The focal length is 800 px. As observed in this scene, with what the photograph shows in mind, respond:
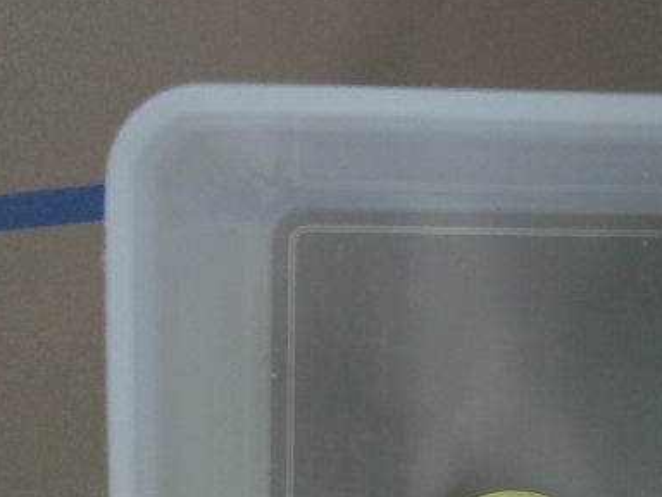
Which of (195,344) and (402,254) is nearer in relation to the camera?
(195,344)

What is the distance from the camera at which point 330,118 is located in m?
0.128

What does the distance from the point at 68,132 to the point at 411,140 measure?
4.90 inches

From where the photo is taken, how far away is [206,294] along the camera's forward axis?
0.183 m

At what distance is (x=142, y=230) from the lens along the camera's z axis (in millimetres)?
128

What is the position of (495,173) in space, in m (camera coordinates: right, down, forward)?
(0.037, -0.017, 0.179)

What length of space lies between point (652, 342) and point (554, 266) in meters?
0.035

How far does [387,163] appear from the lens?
168 millimetres

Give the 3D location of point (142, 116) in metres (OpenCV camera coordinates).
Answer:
(-0.028, -0.020, 0.125)

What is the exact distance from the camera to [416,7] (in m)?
0.226

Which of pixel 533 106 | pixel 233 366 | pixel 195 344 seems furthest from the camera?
pixel 233 366

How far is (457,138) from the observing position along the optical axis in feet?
0.459

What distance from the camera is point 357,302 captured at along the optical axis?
0.224m

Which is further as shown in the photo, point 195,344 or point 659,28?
point 659,28

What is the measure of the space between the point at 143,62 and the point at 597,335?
5.78 inches

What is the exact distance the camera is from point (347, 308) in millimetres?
224

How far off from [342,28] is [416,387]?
0.333ft

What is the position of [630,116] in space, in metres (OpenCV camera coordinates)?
(0.046, -0.021, 0.123)

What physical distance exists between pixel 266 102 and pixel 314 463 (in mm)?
128

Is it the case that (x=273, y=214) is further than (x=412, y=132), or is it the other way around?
(x=273, y=214)

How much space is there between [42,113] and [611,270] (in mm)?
164

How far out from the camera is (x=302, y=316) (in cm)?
22.5

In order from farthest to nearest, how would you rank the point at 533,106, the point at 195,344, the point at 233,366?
the point at 233,366
the point at 195,344
the point at 533,106
